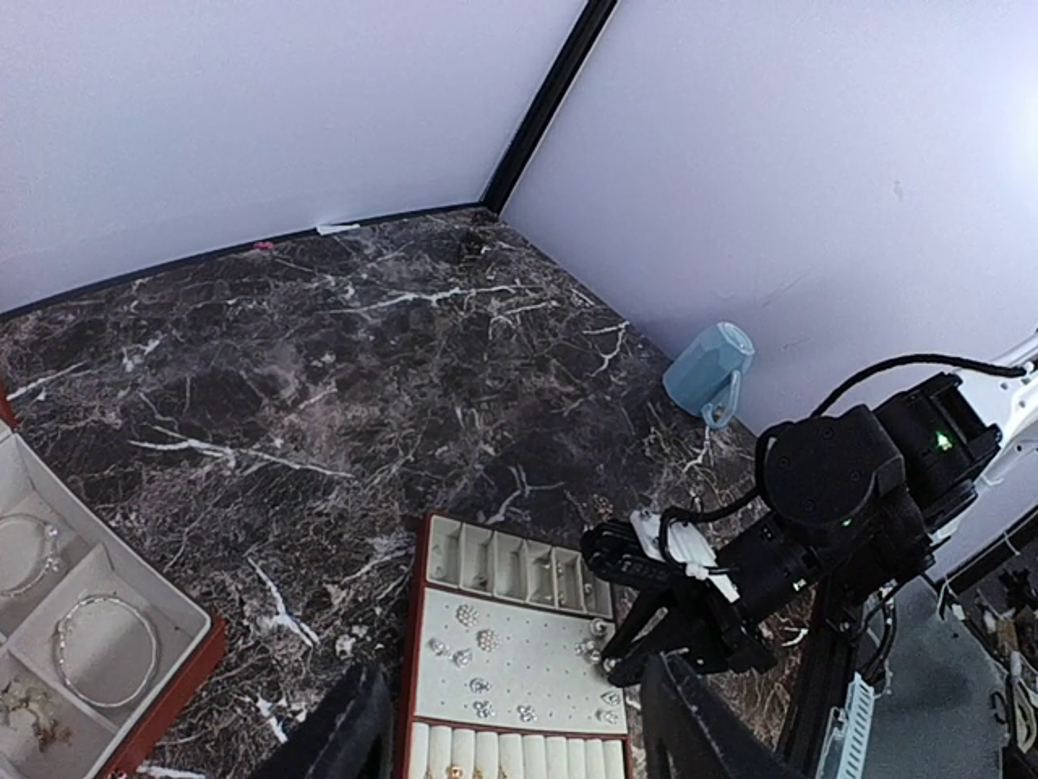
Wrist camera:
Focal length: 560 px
how wide the pale blue cup seen at <704, 377> is? (Unit: cm)
The estimated width of the pale blue cup seen at <704, 377> is 8.4 cm.
how long the pale blue cup seen at <704, 377> in real life
(Unit: cm)
The maximum extent of the pale blue cup seen at <704, 377> is roughly 12.7 cm.
Depth check: which is nearer the camera, the box seen at <106, 625> or the pale blue cup seen at <704, 377>?
Looking at the box seen at <106, 625> and the pale blue cup seen at <704, 377>, the camera sits closer to the box.
